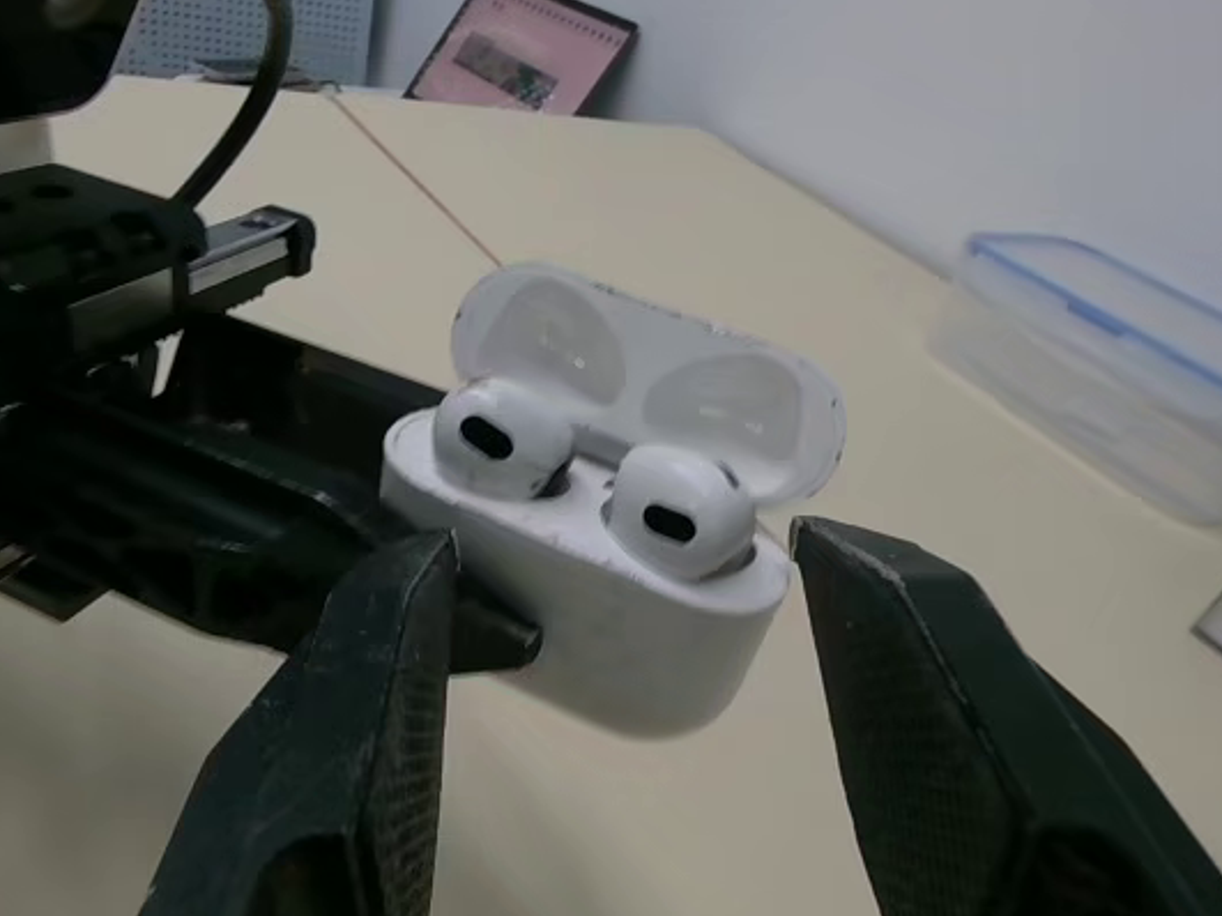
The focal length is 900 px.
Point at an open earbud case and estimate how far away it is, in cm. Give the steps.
Position in the image: (608, 597)
Edges: (412, 416), (792, 582)
Size in pixels = √((792 − 412)² + (582 − 416)²) = 415 px
Real size ≈ 5.3 cm
Distance = focal length × real size ÷ size in pixels = 900 × 5.3 ÷ 415 = 11.5 cm
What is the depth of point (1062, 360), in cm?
52.1
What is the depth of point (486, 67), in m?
1.063
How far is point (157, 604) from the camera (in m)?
0.118
